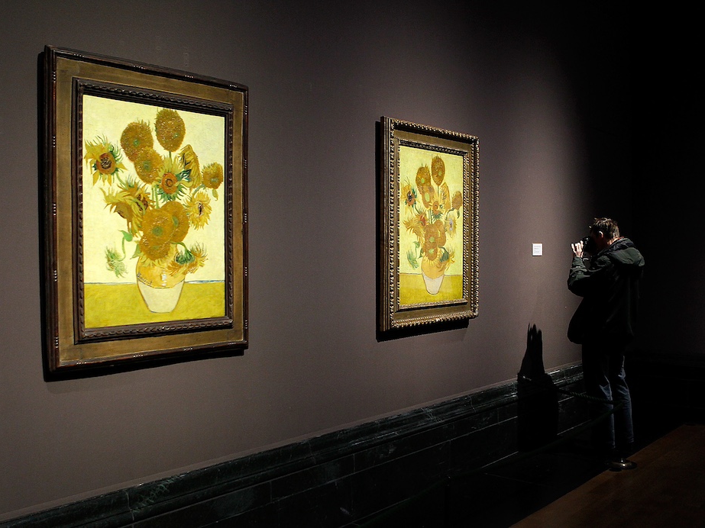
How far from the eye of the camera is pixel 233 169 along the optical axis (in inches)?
152

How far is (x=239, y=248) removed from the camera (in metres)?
3.90

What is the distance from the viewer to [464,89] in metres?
5.70

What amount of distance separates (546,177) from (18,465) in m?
5.38

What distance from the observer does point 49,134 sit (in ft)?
10.3

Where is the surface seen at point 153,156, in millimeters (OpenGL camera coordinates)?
(-1021, 552, -3531)

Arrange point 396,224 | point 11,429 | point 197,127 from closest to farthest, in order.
point 11,429, point 197,127, point 396,224

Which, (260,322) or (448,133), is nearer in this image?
(260,322)

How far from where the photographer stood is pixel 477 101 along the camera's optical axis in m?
5.85

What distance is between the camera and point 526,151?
6.50 metres

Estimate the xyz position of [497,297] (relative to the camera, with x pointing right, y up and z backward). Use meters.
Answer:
(1.30, -0.30, -6.13)

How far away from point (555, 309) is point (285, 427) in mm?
3818

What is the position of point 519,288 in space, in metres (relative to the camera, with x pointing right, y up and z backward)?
(1.57, -0.23, -6.43)

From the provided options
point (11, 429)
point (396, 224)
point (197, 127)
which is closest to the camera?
point (11, 429)

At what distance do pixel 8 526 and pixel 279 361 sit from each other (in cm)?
170

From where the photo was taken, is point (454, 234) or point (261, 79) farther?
point (454, 234)

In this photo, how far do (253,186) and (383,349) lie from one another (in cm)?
163

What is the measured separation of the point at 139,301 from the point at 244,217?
30.6 inches

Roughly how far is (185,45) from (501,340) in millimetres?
3854

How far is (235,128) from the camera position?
389 cm

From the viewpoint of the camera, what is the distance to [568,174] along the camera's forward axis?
7.23 meters

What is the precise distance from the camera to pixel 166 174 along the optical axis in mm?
3593

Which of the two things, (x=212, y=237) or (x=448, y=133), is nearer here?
(x=212, y=237)
